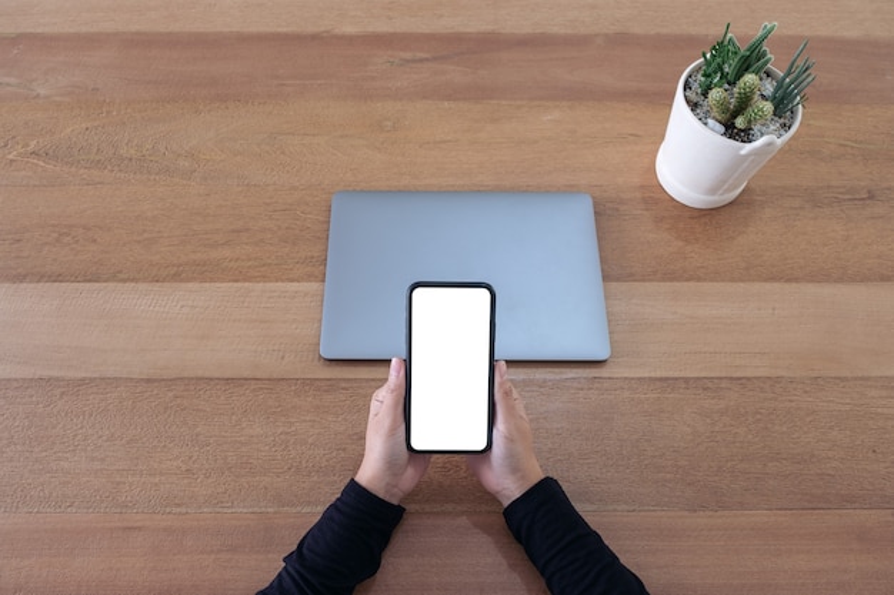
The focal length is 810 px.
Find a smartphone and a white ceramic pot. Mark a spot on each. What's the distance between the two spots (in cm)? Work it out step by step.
Smartphone: at (450, 367), depth: about 73.2 cm
White ceramic pot: at (710, 156), depth: about 81.4 cm
Difference in the image plane: about 33.1 cm
Depth difference = 81.4 - 73.2 = 8.2 cm
Distance = sqrt(difference in the image plane^2 + depth difference^2) = sqrt(33.1^2 + 8.2^2) = 34.1 cm
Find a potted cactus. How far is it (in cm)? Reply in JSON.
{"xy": [730, 119], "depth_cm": 79.3}
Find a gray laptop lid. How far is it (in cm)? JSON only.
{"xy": [466, 251], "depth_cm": 83.7}
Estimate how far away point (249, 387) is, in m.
0.805
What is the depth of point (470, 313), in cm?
72.6
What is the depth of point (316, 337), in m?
0.825
